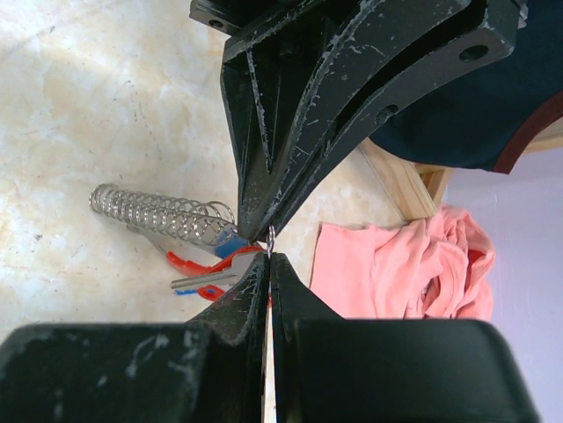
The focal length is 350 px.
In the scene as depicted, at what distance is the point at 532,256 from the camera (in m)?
0.537

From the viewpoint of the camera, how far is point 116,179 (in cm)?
26.6

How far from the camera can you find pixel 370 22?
0.088m

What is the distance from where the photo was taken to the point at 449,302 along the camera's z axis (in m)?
0.497

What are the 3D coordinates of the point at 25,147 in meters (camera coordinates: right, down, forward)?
(-0.172, -0.045, 0.230)

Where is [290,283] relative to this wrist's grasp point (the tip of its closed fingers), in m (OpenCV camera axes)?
(0.007, 0.001, -0.044)

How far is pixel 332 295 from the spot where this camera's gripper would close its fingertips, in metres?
0.277

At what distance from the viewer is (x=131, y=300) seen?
0.863 feet

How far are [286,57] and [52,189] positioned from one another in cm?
19.6

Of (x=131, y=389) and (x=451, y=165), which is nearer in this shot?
(x=131, y=389)

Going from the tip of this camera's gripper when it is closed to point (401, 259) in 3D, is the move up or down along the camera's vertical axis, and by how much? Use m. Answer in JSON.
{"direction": "down", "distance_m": 0.042}

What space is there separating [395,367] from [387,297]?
46.0 cm

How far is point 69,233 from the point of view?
241mm

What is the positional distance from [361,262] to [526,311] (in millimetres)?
313

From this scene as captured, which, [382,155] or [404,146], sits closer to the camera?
[404,146]

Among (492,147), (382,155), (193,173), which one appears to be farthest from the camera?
(382,155)

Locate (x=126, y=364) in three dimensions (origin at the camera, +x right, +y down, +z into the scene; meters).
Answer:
(-0.014, 0.014, 0.031)

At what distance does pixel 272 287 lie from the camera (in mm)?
104

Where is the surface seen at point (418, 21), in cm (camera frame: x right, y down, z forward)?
(3.5, -5.0, 8.8)

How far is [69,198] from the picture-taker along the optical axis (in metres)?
0.243

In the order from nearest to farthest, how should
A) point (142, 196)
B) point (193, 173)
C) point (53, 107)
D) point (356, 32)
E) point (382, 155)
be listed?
point (356, 32) < point (142, 196) < point (53, 107) < point (193, 173) < point (382, 155)

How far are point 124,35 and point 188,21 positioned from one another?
2.70 inches

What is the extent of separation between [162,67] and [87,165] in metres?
0.112

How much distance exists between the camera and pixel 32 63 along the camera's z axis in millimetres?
237

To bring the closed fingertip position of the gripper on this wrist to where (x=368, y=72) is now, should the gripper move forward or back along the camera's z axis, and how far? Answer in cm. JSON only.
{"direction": "back", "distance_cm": 4.4}

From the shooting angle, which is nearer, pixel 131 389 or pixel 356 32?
pixel 131 389

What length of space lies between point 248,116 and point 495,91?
288 mm
